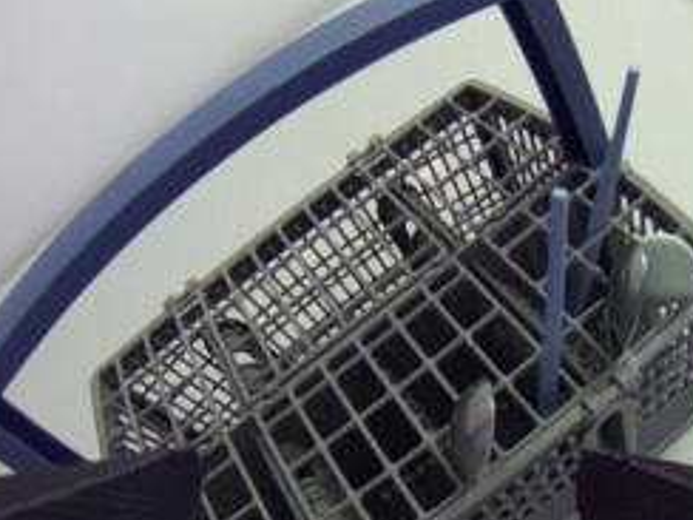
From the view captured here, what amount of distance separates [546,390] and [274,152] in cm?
37.2

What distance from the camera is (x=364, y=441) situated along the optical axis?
0.199m

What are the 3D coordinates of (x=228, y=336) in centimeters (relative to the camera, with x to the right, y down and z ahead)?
(-4.7, 3.0, 25.4)

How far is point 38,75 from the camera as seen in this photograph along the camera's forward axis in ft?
1.718

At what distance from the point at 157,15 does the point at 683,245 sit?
52.2 centimetres

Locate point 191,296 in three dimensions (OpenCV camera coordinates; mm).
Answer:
(-66, 15, 267)

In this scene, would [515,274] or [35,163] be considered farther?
[35,163]

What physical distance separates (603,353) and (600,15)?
364 mm

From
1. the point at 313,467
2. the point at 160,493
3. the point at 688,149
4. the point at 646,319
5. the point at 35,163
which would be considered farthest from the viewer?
the point at 35,163

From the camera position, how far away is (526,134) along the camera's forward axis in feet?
0.783

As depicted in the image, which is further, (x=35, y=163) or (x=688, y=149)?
(x=35, y=163)

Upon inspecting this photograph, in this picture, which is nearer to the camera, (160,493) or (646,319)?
(160,493)

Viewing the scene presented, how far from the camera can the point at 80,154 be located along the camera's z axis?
589mm

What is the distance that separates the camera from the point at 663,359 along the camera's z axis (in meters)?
0.191

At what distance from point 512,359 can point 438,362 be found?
0.076ft

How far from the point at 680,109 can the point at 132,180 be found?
343 mm

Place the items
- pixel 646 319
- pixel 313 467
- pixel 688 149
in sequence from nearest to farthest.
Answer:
pixel 646 319 → pixel 313 467 → pixel 688 149

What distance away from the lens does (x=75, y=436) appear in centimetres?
42.8

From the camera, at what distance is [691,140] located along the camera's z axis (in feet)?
1.133

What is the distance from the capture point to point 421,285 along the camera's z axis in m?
0.216

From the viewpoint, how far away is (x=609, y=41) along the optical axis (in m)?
0.424

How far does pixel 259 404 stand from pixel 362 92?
1.130 ft

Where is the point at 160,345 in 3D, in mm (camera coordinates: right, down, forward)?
(-80, 36, 266)
